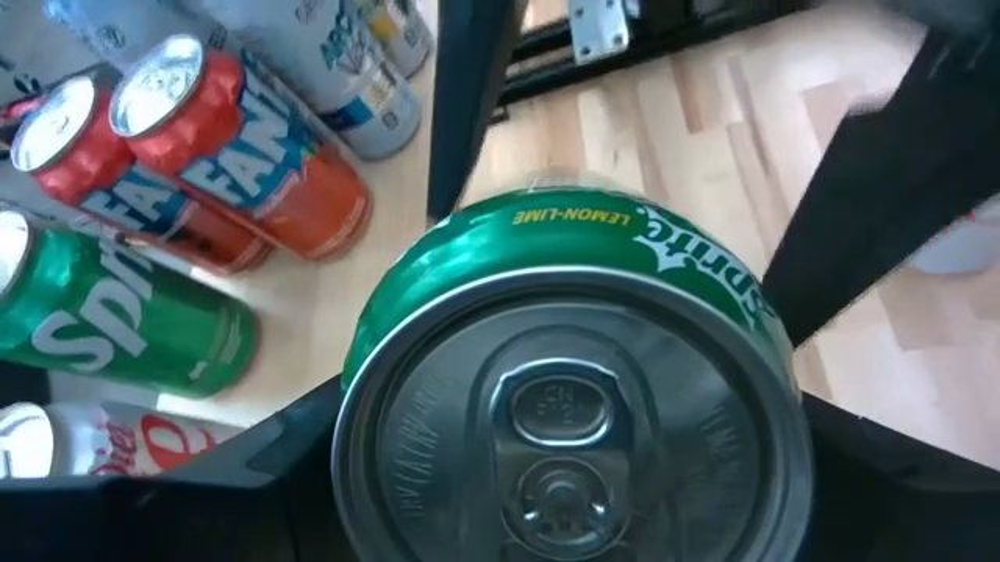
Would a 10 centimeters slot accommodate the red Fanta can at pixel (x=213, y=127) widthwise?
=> Yes
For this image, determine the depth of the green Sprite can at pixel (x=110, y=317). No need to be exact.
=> About 23 centimeters
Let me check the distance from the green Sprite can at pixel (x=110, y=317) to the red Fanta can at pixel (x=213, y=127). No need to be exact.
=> About 10 centimeters
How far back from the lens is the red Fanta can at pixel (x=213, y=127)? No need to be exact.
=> About 22 centimeters
